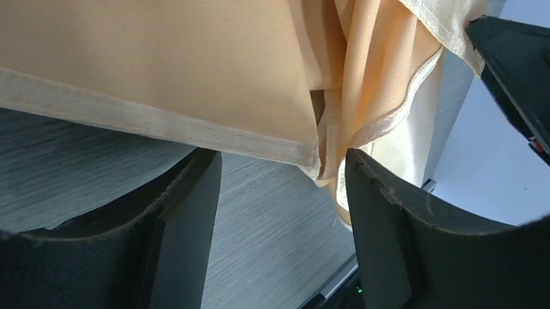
Q: The cloth @ [254, 18]: how far in front of the fingers, along the direction the hand points, in metres? Tell me briefly.
A: Estimated 0.020 m.
Q: What lateral correction lines the TCP up with the cloth @ [254, 18], in metres? Tell me briefly.
A: Roughly 0.008 m left for the cloth @ [254, 18].
